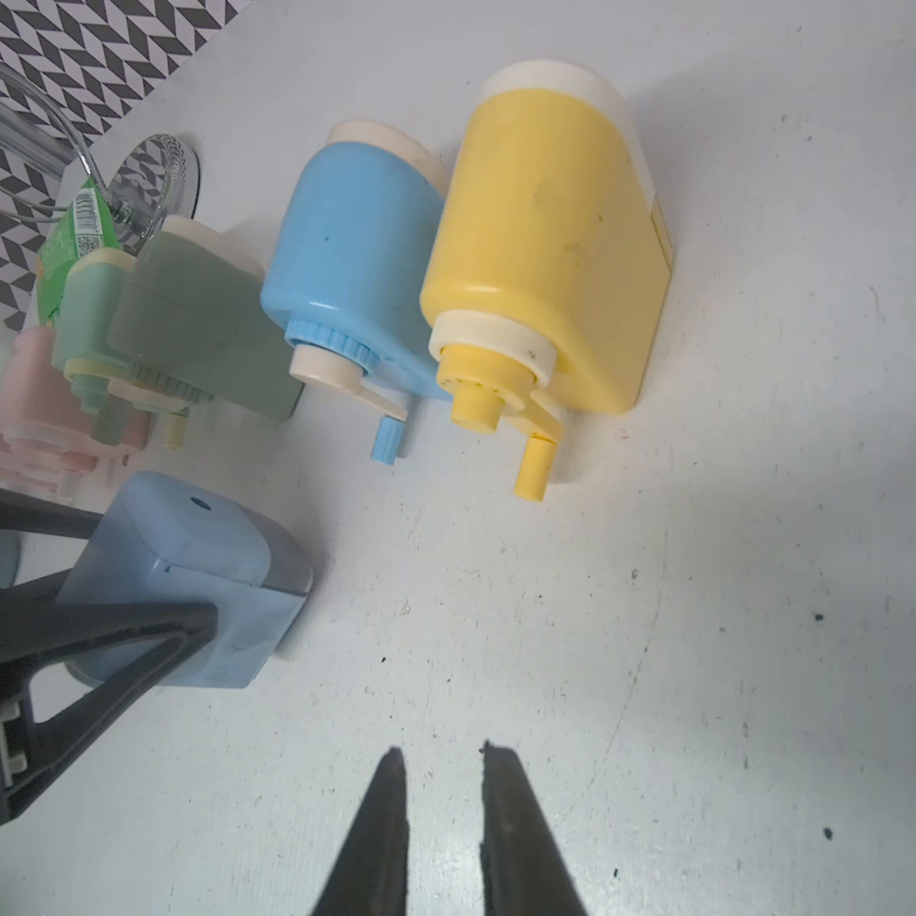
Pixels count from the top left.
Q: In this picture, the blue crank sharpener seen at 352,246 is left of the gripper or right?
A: Left
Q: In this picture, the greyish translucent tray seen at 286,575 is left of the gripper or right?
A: Left
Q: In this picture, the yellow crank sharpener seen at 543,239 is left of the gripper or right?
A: Right
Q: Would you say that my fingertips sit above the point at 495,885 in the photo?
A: Yes
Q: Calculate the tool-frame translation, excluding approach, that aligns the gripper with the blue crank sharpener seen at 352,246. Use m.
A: 0.021 meters left; 0.074 meters up
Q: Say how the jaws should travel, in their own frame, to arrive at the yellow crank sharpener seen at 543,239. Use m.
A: 0.030 meters right; 0.079 meters up; 0.075 meters forward
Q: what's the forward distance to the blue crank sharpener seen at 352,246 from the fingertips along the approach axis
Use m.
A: 0.115 meters
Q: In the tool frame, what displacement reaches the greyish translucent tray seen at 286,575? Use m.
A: 0.055 meters left; 0.053 meters down; 0.120 meters forward
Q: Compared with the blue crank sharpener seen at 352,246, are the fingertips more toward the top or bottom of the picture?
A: Bottom
